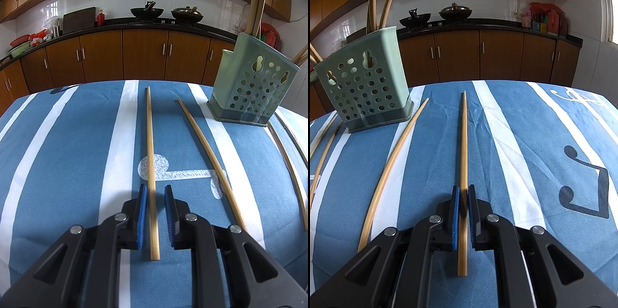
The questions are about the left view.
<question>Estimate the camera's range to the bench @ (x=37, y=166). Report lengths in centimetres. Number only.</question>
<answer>13.7</answer>
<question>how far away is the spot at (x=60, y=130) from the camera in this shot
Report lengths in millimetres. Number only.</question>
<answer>177</answer>
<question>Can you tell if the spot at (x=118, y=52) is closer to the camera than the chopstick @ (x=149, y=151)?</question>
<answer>Nope.</answer>
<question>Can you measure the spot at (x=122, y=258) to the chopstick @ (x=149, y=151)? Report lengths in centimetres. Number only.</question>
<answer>11.1</answer>
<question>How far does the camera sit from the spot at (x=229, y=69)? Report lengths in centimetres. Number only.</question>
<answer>15.8</answer>
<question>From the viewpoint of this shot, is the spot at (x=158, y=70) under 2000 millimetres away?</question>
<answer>Yep.</answer>
